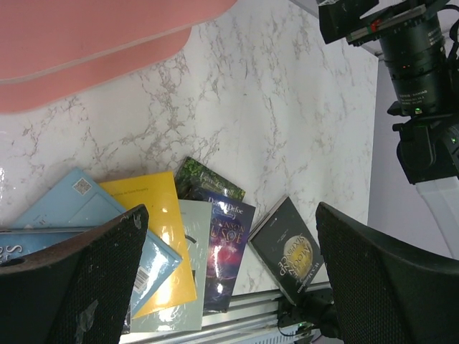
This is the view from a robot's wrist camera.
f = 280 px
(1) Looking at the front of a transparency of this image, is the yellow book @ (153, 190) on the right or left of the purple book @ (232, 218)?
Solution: left
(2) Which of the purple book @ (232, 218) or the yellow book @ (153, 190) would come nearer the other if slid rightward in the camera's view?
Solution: the yellow book
